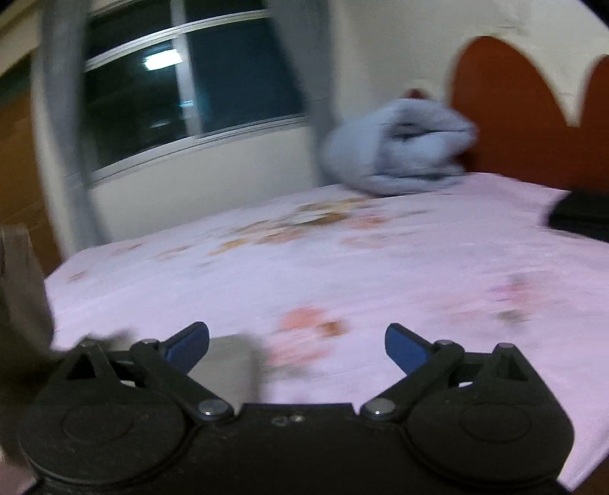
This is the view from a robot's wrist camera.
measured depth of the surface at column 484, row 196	703 mm
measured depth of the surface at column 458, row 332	262 mm
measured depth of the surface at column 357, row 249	531 mm
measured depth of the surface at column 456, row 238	486 mm
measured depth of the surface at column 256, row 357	305 mm
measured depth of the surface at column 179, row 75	1481 mm
